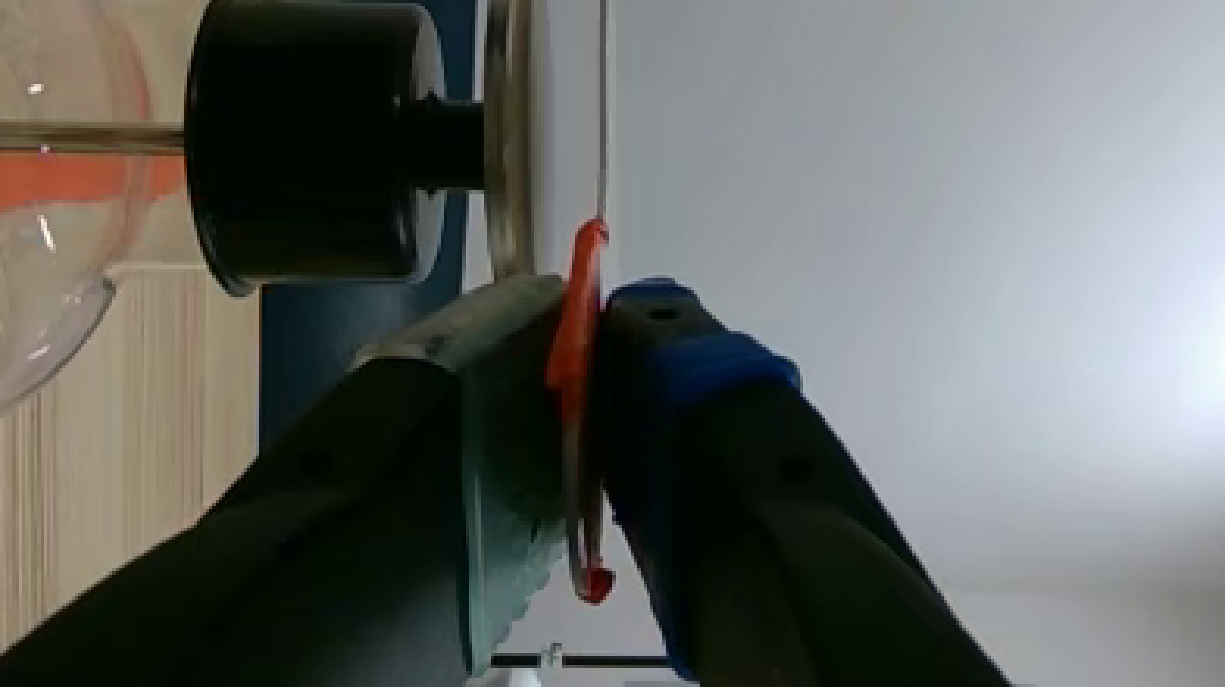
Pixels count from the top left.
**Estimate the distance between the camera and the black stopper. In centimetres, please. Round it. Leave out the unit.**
14

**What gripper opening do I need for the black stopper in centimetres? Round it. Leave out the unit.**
3

